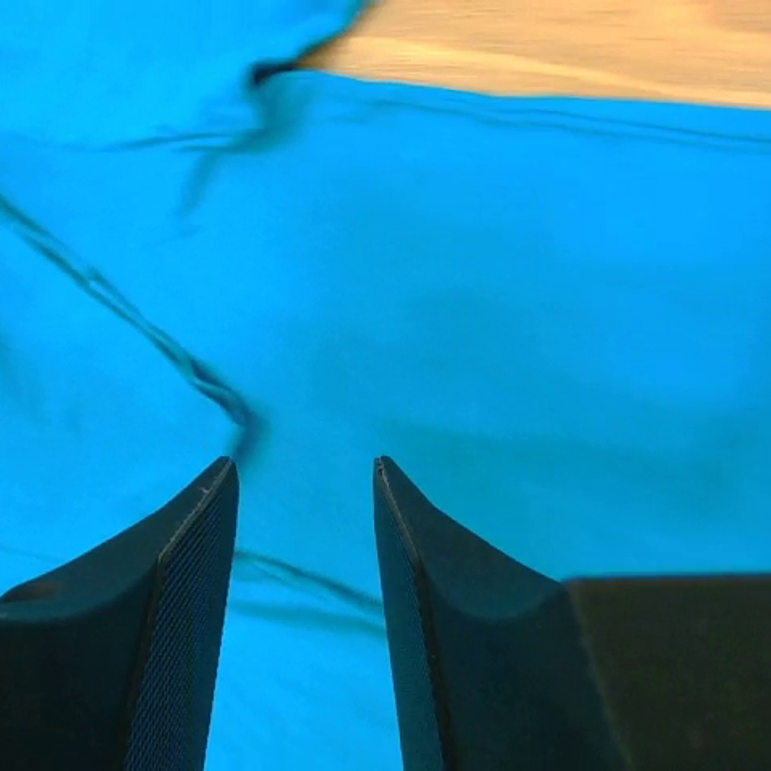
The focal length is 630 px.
Operator: Estimate how far the cloth at pixel [92, 224] sits to the left or right of the gripper tips. Answer in centimetres. A rough figure will do. Number only. Positive means right.
Robot: -8
Operator: Determine if the end effector, advanced 5.2 cm along its pointing direction, would still be short of the cloth at pixel [92, 224]. Return a boolean.
Robot: true
